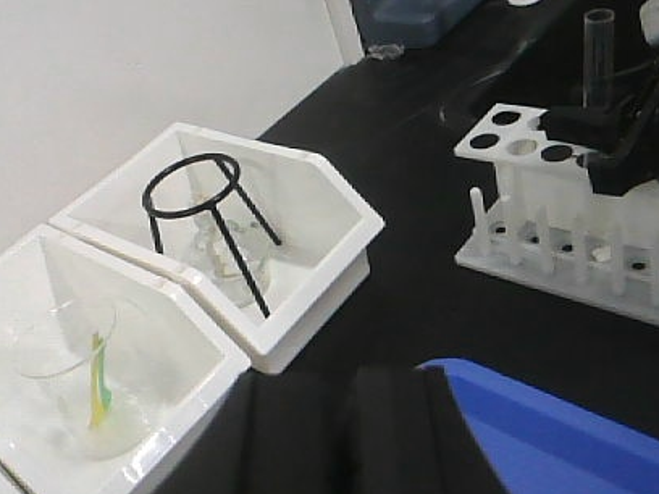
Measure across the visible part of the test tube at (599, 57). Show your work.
Real size: about 6.2 cm
Endpoints: (599, 8), (599, 107)
Size in the image = 107 - 8 = 99 px
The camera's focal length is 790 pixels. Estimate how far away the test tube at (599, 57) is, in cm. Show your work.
Depth = focal length * real size / size in the image = 790 * 6.2 / 99 = 49.5 cm
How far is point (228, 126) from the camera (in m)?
0.88
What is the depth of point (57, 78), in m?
0.72
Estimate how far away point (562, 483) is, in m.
0.49
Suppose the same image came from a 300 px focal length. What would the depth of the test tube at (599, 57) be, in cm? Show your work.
Depth = focal length * real size / size in the image = 300 * 6.2 / 99 = 18.8 cm
